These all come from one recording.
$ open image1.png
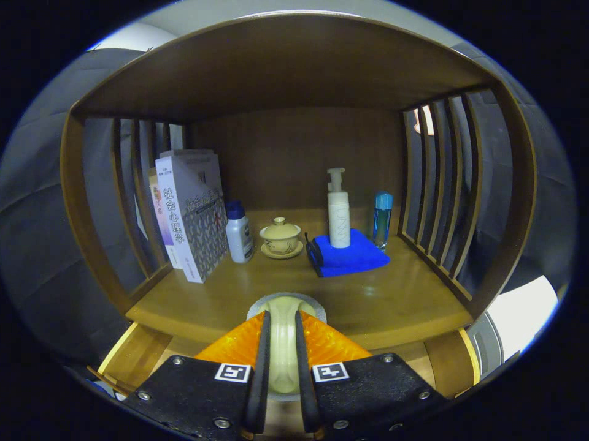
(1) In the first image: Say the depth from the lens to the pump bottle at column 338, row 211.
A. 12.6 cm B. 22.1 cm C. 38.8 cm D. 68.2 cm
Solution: C
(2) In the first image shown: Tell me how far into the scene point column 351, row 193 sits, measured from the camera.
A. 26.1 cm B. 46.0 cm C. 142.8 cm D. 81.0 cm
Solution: B
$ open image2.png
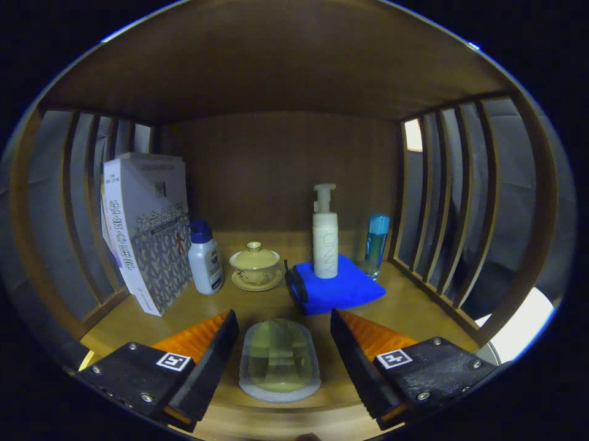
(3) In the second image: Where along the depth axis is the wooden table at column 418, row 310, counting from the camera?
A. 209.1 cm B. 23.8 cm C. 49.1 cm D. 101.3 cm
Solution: B
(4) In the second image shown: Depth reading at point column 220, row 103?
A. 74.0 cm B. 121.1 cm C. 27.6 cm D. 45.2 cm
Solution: C
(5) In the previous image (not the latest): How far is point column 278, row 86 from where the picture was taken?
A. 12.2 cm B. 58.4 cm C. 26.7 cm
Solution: C
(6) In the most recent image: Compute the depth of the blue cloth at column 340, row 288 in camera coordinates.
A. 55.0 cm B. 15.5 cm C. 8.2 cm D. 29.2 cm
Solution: D
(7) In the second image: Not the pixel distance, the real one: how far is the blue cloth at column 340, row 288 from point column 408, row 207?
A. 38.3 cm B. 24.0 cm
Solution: B
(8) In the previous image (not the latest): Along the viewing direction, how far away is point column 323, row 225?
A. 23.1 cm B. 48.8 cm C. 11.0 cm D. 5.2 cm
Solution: B
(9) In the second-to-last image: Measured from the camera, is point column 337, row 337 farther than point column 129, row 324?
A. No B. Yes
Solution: A
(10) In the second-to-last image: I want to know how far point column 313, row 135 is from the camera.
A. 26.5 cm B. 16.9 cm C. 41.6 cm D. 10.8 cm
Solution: C
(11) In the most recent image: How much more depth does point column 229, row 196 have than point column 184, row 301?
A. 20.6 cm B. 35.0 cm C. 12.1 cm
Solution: C
